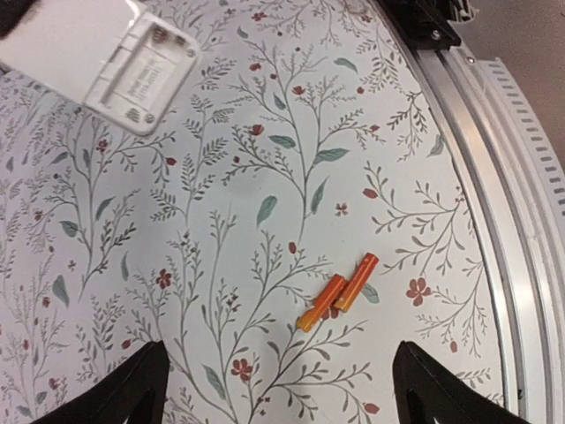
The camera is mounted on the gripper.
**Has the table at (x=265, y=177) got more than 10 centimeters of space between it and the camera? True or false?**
True.

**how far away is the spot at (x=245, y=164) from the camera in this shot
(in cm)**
24 centimeters.

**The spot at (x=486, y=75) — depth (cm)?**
25 centimeters.

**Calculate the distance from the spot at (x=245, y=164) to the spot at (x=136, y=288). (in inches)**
5 inches.

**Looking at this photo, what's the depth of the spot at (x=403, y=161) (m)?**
0.22 meters.

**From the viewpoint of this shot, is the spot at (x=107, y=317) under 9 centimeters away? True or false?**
False.

